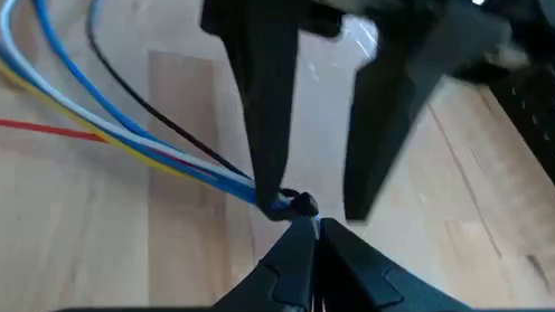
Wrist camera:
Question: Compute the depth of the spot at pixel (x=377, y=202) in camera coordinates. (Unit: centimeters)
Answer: 17.8 centimeters

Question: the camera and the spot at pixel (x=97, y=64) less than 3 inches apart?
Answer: Nope

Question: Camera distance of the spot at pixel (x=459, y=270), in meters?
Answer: 0.173 meters

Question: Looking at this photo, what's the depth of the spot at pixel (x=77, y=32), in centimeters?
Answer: 16.8 centimeters

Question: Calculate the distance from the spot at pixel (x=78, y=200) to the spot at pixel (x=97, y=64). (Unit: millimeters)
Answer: 67 millimeters

